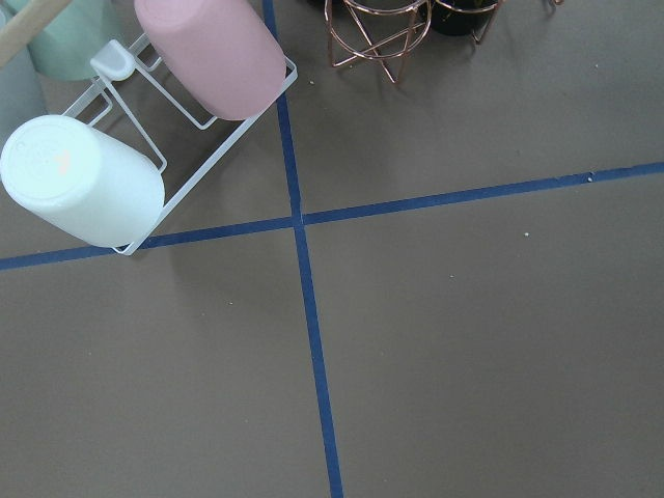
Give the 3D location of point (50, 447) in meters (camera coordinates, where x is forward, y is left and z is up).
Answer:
(0.401, 0.235, -0.163)

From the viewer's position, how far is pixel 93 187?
0.894ft

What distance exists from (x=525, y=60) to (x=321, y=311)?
29.8 cm

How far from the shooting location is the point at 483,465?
39.7 cm

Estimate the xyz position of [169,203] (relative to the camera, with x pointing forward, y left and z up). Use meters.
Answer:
(0.416, 0.140, 0.041)

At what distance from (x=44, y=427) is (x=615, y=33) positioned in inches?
24.40

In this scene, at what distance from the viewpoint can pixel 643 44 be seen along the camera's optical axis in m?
0.45

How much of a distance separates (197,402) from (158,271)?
11.7cm

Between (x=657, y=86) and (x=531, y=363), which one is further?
(x=657, y=86)

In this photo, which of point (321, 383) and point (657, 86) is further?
point (657, 86)

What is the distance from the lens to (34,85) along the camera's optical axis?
1.118ft

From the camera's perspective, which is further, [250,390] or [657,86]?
[657,86]

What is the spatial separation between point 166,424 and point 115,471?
0.181 feet

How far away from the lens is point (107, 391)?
0.41 meters

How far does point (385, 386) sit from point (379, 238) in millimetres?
127

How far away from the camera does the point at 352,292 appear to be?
1.371 feet

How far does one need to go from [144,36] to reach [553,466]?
51.6 cm

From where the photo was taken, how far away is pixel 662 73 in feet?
1.46

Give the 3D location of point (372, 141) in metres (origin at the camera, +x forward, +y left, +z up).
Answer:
(0.436, -0.037, 0.100)

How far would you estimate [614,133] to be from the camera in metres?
0.44

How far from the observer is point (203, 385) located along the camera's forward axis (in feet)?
1.34
